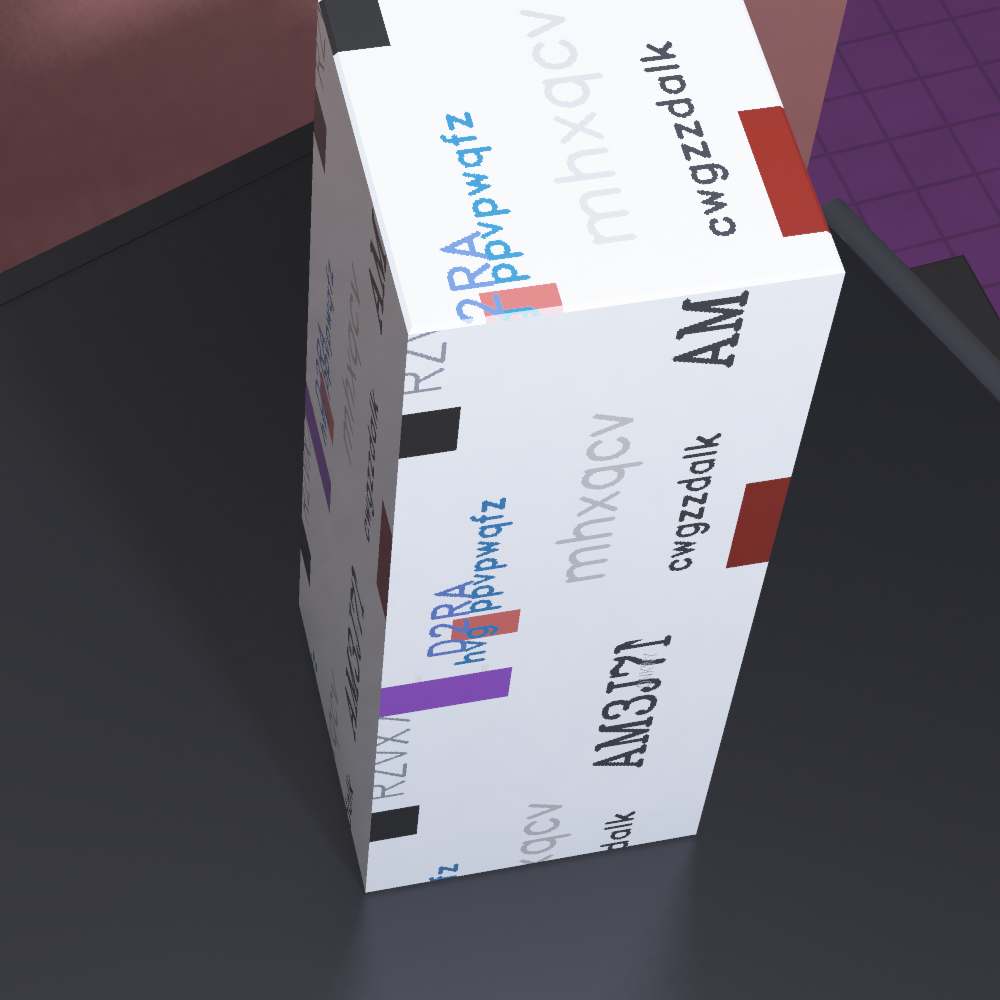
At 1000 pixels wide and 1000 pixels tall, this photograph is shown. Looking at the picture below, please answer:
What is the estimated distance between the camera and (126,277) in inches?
27.85

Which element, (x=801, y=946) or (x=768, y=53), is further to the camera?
(x=768, y=53)

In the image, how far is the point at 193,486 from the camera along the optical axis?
0.68 meters

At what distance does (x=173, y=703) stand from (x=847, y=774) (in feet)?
0.48

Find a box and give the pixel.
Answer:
[545,413]

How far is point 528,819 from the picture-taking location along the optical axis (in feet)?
2.00

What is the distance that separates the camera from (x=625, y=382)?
0.49 meters

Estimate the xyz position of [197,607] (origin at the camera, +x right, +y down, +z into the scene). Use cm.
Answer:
(-6.6, 2.3, 65.7)

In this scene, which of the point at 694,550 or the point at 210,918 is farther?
the point at 210,918

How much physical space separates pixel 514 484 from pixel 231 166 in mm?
245

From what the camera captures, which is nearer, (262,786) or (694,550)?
(694,550)

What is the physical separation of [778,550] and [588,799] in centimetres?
9.5

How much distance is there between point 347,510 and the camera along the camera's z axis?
1.841 ft

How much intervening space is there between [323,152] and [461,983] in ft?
0.60

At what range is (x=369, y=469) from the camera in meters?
0.53

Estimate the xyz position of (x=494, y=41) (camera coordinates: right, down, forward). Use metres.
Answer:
(-0.001, -0.076, 0.500)

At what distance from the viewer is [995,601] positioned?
2.210 ft

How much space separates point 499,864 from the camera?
2.047 ft
